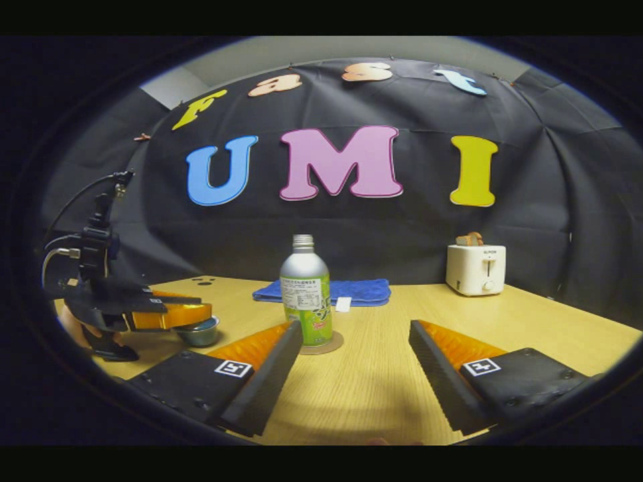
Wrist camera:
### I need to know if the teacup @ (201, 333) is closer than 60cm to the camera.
yep

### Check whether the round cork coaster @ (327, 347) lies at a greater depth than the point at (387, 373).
yep

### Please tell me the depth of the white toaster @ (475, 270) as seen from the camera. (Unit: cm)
Close to 42.0cm.

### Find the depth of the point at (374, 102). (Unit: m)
The depth is 0.545m.

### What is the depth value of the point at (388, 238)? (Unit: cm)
Roughly 61.9cm from the viewpoint.

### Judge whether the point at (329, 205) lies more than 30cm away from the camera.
yep

